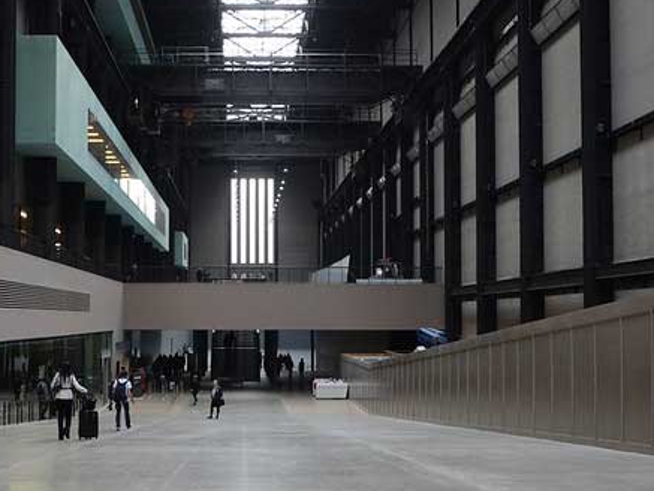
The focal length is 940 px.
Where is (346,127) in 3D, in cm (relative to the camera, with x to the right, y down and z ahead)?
(132, -824, 6636)

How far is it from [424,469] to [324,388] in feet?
115

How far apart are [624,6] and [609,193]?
509cm

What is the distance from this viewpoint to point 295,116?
6940 centimetres

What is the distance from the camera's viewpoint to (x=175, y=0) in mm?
52665

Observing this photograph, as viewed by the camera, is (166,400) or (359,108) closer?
(166,400)

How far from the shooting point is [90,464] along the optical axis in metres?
11.6

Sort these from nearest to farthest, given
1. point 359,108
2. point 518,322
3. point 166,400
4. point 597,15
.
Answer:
point 597,15 < point 518,322 < point 166,400 < point 359,108

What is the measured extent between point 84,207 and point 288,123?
28.4 metres

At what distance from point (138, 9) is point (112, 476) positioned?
42.8 m

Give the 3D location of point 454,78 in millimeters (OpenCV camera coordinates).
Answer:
(5715, -7551, 43259)

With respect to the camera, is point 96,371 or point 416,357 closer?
point 416,357

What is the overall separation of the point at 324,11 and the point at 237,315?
19.2m

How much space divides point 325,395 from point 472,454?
108 feet

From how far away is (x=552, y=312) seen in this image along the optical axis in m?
32.3

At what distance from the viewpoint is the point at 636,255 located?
84.1ft

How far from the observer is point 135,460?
12162mm

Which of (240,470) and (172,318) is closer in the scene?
(240,470)

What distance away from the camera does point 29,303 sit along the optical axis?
89.3 ft

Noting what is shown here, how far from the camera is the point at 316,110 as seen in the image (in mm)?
68968

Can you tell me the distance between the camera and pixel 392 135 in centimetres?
5553

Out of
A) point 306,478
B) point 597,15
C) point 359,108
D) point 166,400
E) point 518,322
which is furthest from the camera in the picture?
point 359,108

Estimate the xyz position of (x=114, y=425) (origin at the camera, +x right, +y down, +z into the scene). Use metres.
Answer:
(-5.39, 4.58, 23.39)
